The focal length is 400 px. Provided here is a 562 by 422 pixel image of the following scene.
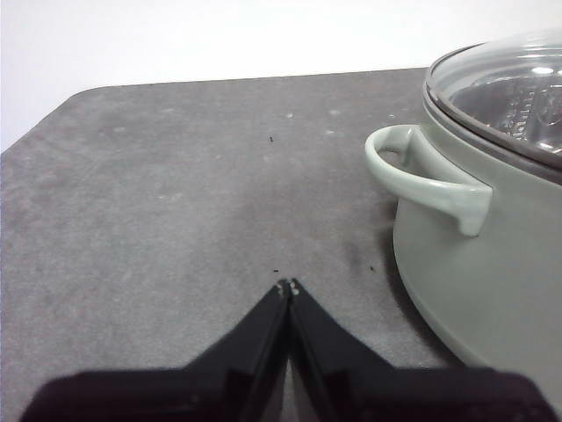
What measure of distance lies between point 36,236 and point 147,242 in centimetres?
10.4

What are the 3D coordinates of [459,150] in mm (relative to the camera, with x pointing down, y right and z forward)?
(-28, 78, 181)

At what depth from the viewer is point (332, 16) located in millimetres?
700

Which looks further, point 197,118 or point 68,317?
point 197,118

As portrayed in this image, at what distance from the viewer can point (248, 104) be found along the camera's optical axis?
0.626 metres

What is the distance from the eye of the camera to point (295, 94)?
2.141 ft

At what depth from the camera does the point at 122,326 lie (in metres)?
0.269

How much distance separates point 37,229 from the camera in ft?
1.201

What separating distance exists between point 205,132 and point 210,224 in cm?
21.8

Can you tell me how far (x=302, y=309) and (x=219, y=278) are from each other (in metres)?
0.206

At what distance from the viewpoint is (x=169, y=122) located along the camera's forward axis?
0.573m

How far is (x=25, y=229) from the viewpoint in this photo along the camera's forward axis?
1.204ft

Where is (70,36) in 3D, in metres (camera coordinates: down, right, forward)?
(-0.304, -0.377, 0.696)

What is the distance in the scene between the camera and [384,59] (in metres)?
0.747

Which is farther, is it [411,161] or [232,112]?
[232,112]

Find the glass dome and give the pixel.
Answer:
(505, 83)

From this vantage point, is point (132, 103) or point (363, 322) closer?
point (363, 322)

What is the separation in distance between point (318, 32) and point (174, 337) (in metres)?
0.620
